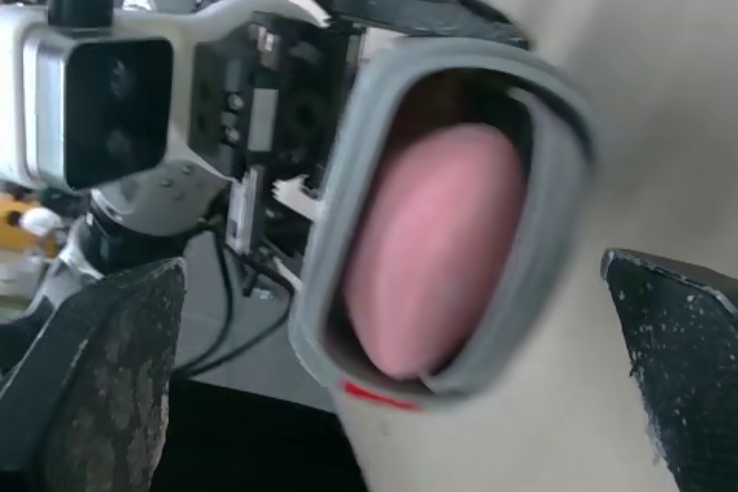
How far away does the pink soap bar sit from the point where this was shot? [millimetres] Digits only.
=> 93
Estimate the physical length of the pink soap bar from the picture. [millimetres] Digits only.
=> 44
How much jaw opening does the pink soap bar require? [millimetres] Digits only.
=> 24
